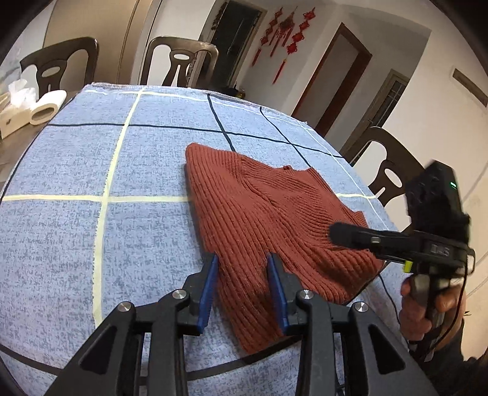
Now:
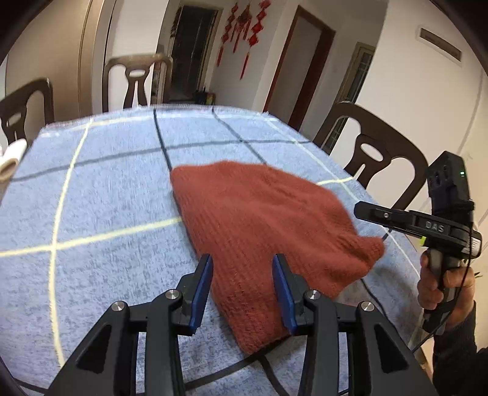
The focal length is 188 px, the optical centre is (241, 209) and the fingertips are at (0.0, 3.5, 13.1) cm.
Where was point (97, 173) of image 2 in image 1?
[158, 138]
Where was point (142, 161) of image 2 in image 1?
[205, 138]
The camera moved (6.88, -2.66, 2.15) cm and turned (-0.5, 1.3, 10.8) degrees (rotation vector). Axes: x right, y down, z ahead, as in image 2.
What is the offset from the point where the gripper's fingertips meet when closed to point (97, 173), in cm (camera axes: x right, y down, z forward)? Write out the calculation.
Same point in image 1: (158, 138)
Lens distortion: too large to triangulate
Depth ~ 21.0 cm
Right of the camera ~ -20.8 cm
Down from the camera ~ -5.2 cm
Offset = (right, down, depth) - fingertips = (-20.8, -5.2, 21.0) - (0.0, 3.5, 13.1) = (-20.8, -8.7, 7.9) cm
Between the fingers? no
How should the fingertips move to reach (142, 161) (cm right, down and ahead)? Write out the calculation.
Same point in image 1: (205, 138)
Lens distortion: too large to triangulate
Depth ~ 25.0 cm
Right of the camera ~ -15.0 cm
Down from the camera ~ -7.2 cm
Offset = (right, down, depth) - fingertips = (-15.0, -7.2, 25.0) - (0.0, 3.5, 13.1) = (-15.0, -10.7, 11.9) cm
Between the fingers? no
